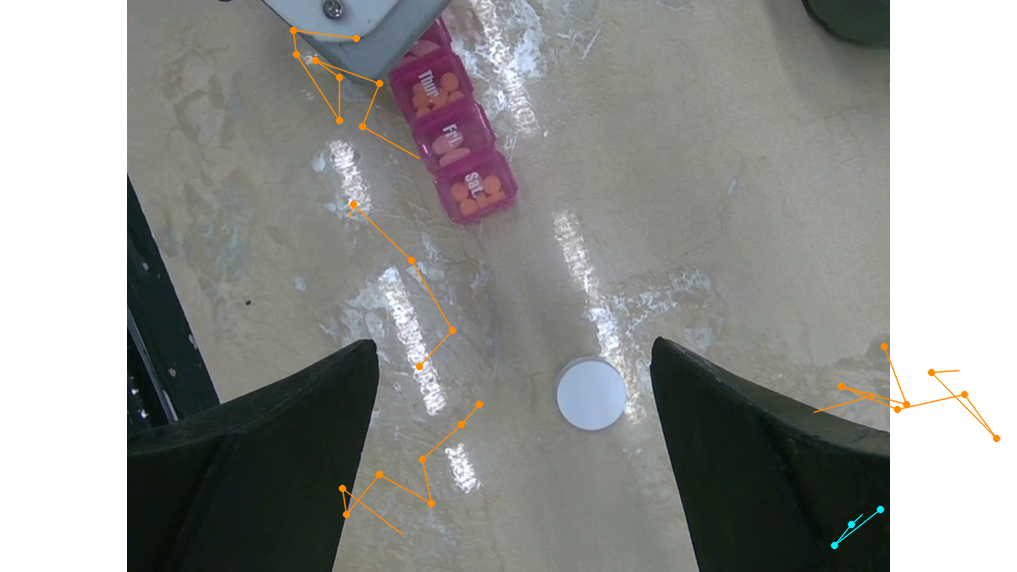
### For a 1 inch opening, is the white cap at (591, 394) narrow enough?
No.

